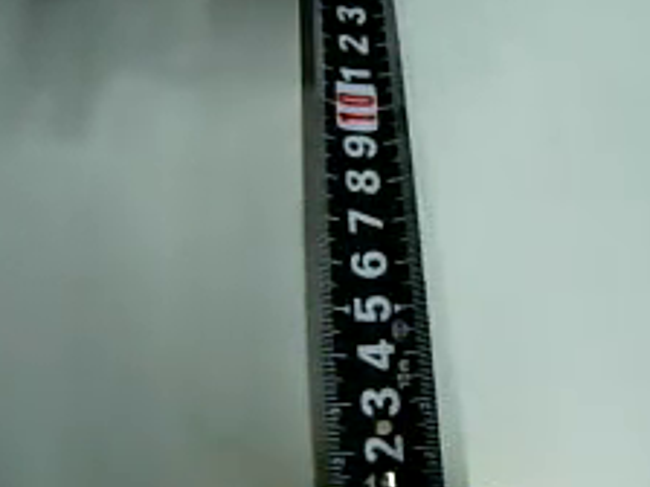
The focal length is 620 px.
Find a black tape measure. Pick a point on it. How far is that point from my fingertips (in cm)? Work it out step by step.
Where the fingertips would meet: pixel (410, 474), depth ≈ 12.5 cm
Black tape measure: pixel (369, 334), depth ≈ 11.7 cm
Forward = object depth − fingertip depth = 11.7 − 12.5 = -0.8 cm
Right of the fingertips ≈ -0.8 cm
Down from the fingertips ≈ -3.4 cm
Total distance = √(forward² + right² + down²) = √((-0.8)² + (-0.8)² + (-3.4)²) = 3.6 cm
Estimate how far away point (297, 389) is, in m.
0.135
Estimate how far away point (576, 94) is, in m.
0.162
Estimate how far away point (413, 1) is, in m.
0.174
